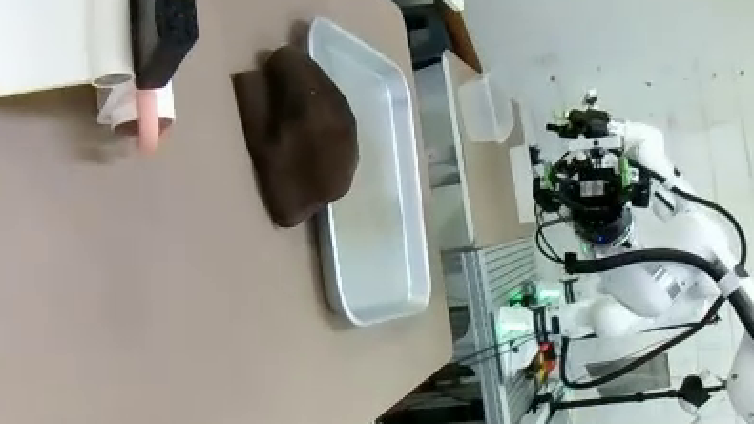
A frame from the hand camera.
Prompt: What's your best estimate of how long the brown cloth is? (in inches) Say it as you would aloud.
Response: Six inches

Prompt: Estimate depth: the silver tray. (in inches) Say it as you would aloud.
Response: Thirty-five inches

